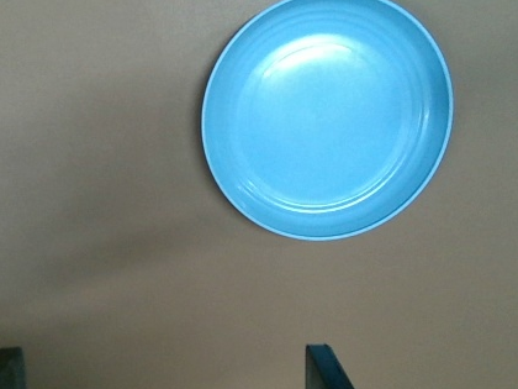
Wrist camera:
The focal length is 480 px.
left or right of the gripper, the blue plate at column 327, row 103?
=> Right
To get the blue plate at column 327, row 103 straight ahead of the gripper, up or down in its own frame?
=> Up
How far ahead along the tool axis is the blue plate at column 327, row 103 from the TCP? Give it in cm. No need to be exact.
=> 24 centimetres
